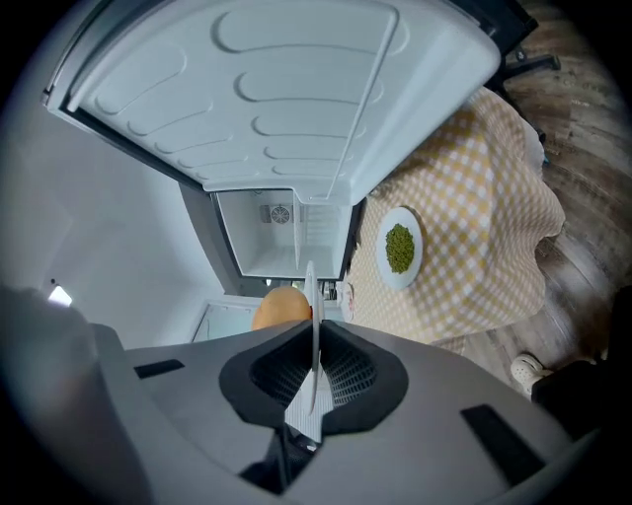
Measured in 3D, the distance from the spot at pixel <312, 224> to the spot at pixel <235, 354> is 0.671 m.
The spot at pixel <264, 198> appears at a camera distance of 0.617 m.
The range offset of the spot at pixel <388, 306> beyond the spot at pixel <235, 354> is 0.239 m.
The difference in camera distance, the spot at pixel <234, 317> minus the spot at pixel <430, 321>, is 1.527 m.
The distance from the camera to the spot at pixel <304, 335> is 0.094 m.
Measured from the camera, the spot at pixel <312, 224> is 0.704 m away.
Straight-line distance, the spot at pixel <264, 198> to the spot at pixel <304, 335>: 0.637 m.
